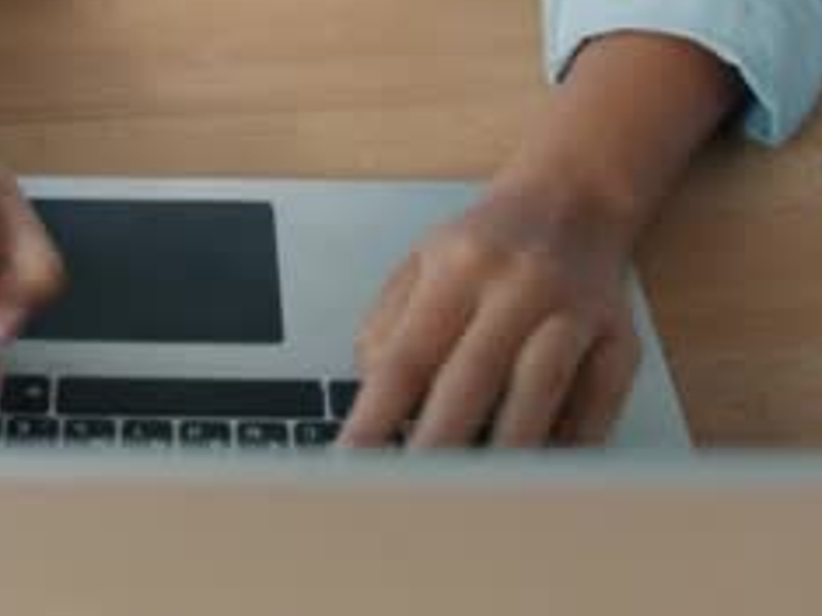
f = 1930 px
Please tell me the depth of the laptop touchpad at pixel [162, 271] as seen from the camera. (Unit: millimeters) 682 millimeters.
Tell me how far into the scene the laptop at pixel [117, 330] sits, measured from the camera. (Unit: millimeters) 659 millimeters.
If I'm looking through this camera, how far away is the laptop keyboard at pixel [54, 414] (millimeters)? 630 millimeters.
